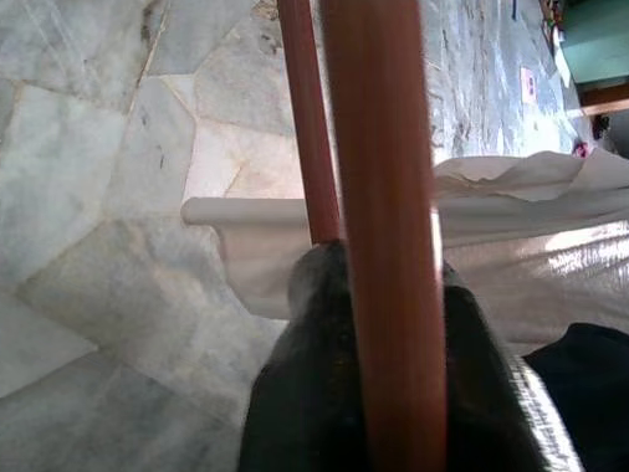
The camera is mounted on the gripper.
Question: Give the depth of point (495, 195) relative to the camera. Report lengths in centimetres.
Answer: 52.2

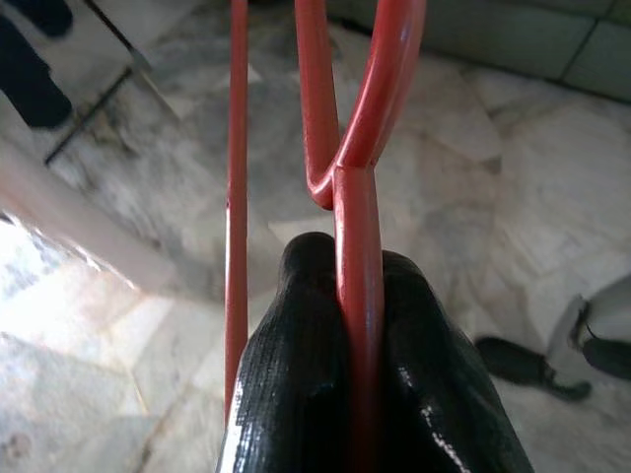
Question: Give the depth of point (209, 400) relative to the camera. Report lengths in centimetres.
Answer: 76.2

